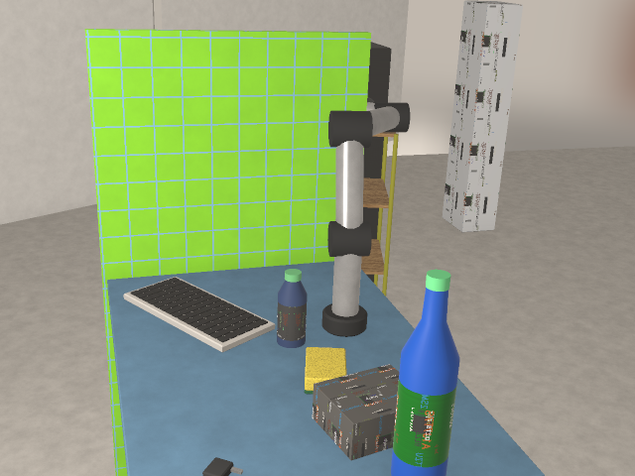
the bottle at [292, 310] camera distance - 133 cm
the box at [358, 410] z-depth - 107 cm
camera range to the keyboard at [199, 313] - 144 cm
camera distance difference pixel [90, 376] vs pixel [252, 245] - 112 cm
spatial distance the keyboard at [199, 313] to the box at [358, 410] - 47 cm
the bottle at [292, 310] to pixel [326, 280] straight line - 33 cm
